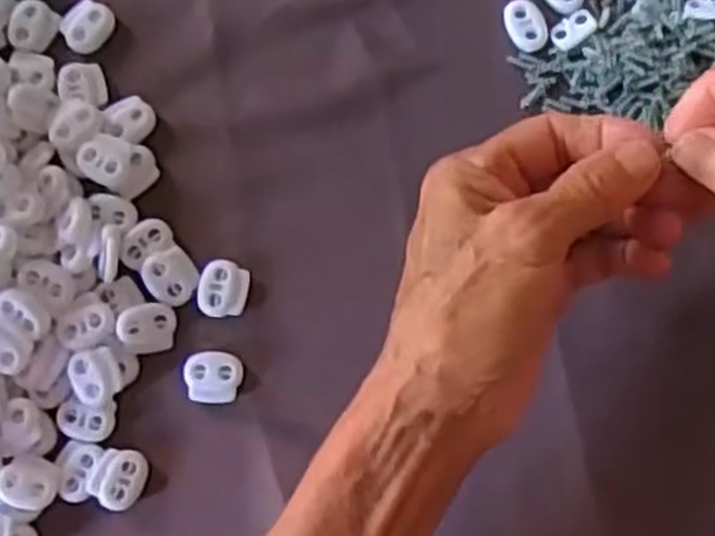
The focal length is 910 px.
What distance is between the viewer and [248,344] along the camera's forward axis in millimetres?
364

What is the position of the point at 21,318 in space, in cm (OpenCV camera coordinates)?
(-12.5, 1.9, 35.4)

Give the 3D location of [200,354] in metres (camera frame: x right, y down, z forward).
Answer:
(-0.060, 0.033, 0.360)

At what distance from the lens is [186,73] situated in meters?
0.380

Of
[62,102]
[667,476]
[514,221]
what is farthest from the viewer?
[62,102]

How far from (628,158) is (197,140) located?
0.178 metres

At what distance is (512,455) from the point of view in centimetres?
34.7

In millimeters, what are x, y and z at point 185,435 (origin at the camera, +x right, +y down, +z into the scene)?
(-66, 65, 364)

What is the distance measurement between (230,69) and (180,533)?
0.186 metres

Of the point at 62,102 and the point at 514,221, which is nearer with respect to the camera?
the point at 514,221

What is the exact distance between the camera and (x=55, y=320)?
36.0cm

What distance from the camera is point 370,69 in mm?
374

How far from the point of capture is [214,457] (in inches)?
14.24

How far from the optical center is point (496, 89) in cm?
36.5

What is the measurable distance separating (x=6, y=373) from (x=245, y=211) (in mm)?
108

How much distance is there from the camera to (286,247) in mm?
368

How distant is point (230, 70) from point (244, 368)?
0.122 metres

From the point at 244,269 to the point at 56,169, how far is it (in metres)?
0.083

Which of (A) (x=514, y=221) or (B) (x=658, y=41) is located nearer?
(A) (x=514, y=221)

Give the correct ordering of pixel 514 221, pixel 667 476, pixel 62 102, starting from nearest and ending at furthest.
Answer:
pixel 514 221 → pixel 667 476 → pixel 62 102

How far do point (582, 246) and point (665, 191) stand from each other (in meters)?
0.036

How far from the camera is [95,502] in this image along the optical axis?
357 millimetres

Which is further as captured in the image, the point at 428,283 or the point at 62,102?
the point at 62,102
